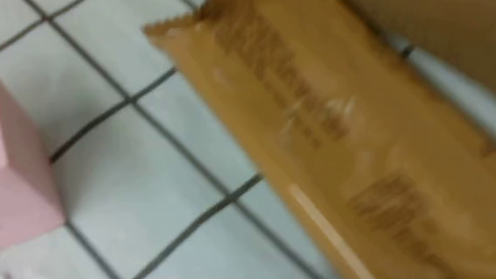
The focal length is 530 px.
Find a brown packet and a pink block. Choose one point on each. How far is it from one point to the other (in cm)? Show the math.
Brown packet: pixel (399, 189), depth ≈ 14.0 cm
Pink block: pixel (7, 199), depth ≈ 13.4 cm
Offset in the image plane ≈ 10.0 cm
Depth offset = 14.0 − 13.4 = 0.6 cm
Total distance = √(offset in the image plane² + depth offset²) = √(10.0² + 0.6²) = 10.0 cm
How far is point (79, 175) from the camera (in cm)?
16.1
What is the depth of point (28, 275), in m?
0.149
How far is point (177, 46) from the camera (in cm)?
16.5
